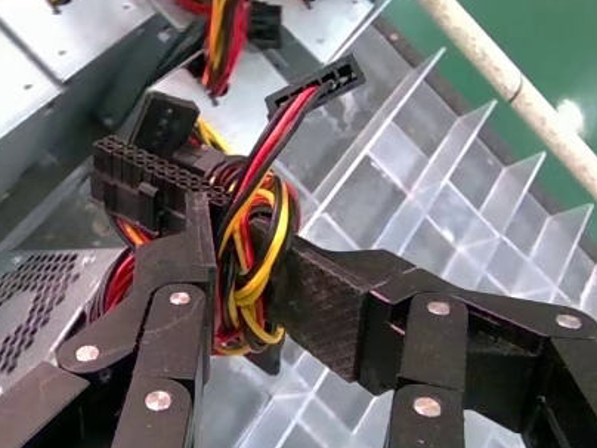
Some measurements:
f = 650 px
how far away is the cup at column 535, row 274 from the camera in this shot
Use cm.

cup not found

Would you say the spot at pixel column 290, row 175 or the spot at pixel column 96, row 45 is farther from the camera?

the spot at pixel column 290, row 175

